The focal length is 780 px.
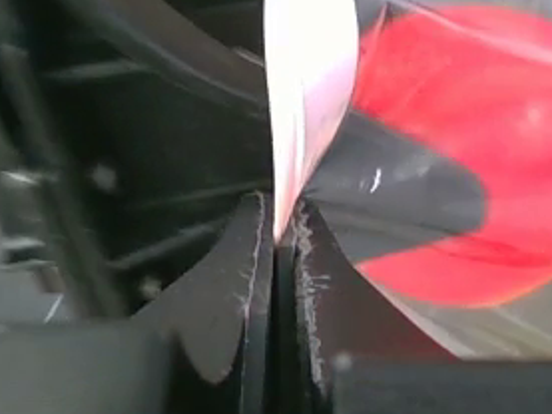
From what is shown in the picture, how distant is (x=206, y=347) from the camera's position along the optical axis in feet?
0.262

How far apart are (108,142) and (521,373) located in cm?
11.7

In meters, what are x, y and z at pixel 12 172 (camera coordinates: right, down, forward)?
(-0.048, -0.006, 0.143)

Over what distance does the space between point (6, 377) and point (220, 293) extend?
2.47 inches

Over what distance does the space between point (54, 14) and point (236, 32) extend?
0.304 ft

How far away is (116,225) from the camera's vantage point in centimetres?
15.1

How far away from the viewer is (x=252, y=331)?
0.298 ft

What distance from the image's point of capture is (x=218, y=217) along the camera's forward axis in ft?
0.521

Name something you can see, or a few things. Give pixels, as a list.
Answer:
- red fruit [489,146]
- zipper [309,6]

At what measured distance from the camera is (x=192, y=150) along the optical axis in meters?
0.148

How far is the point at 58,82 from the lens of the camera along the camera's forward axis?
13.1cm

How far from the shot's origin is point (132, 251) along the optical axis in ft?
0.508

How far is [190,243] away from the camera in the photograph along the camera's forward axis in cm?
15.9

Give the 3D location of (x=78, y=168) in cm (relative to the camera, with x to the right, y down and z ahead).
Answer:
(-3.5, -0.7, 13.8)

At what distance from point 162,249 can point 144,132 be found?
0.027m
